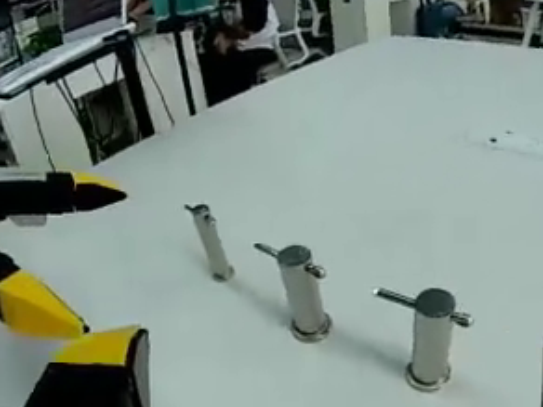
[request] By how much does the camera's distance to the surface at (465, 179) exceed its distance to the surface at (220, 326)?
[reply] 8.9 cm
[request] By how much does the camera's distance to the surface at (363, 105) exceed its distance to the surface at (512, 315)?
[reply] 35.9 cm
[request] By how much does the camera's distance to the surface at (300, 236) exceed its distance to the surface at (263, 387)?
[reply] 11.5 cm
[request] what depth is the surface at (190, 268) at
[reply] 32.2 cm
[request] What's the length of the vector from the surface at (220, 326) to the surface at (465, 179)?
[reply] 26.5 cm
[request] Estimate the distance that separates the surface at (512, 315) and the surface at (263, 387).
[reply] 16.2 cm
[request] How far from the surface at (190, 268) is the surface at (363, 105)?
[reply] 38.2 cm
